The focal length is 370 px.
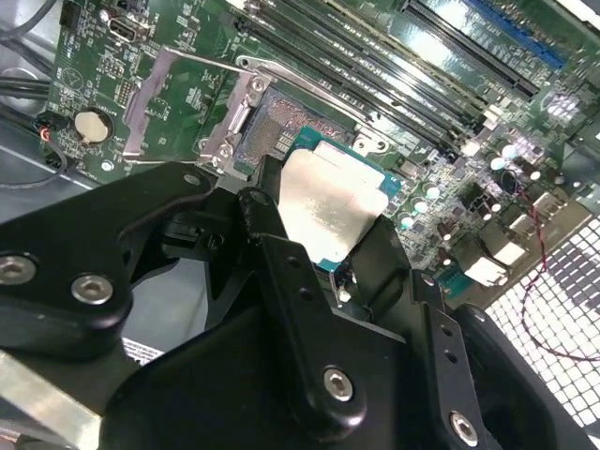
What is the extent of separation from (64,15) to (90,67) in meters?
0.028

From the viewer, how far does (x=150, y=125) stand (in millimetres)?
231

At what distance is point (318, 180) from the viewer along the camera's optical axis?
13.9cm

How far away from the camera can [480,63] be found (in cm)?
20.0

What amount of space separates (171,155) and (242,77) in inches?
2.87

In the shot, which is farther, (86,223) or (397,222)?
(397,222)

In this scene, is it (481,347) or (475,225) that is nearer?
(481,347)

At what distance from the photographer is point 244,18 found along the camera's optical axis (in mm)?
190

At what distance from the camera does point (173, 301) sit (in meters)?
0.216

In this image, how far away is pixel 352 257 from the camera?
15.7cm

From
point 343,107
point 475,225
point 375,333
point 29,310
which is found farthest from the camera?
point 475,225

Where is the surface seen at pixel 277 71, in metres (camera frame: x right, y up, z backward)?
(-0.012, 0.085, -0.208)

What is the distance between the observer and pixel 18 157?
236 millimetres

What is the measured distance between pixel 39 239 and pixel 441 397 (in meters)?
0.079

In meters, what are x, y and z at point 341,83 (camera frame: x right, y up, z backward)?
(0.024, 0.079, -0.210)

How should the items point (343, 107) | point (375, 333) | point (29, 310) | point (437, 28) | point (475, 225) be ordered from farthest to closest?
point (475, 225) → point (343, 107) → point (437, 28) → point (375, 333) → point (29, 310)

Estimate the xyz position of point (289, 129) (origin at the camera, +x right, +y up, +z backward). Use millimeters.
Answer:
(-6, 56, -224)

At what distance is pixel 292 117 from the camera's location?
22.0 centimetres

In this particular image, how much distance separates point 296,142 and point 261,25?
0.327 ft

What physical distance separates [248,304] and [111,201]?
0.039 meters

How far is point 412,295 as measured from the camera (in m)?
0.109

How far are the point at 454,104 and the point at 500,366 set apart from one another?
162mm
